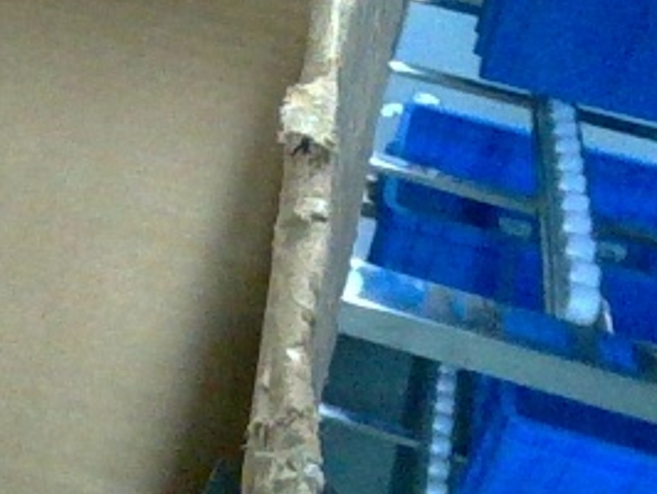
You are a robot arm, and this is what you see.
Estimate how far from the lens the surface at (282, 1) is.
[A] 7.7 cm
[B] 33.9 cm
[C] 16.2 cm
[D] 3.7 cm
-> B
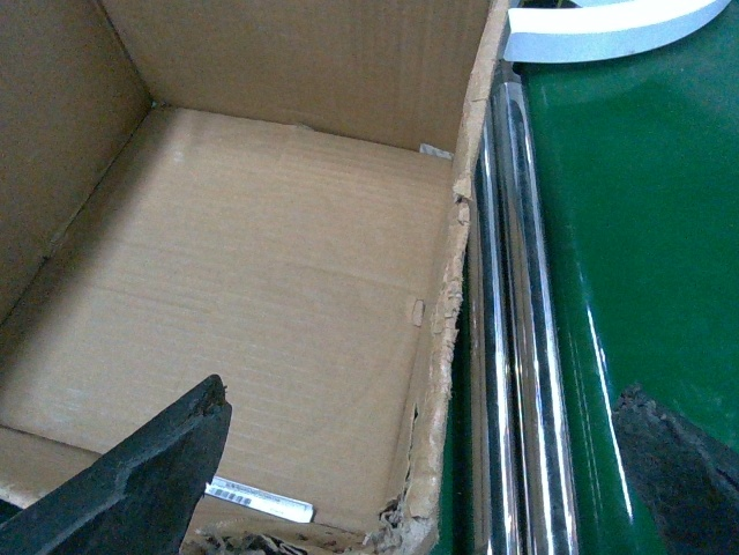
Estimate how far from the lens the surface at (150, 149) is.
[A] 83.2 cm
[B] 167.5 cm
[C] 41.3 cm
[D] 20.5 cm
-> C
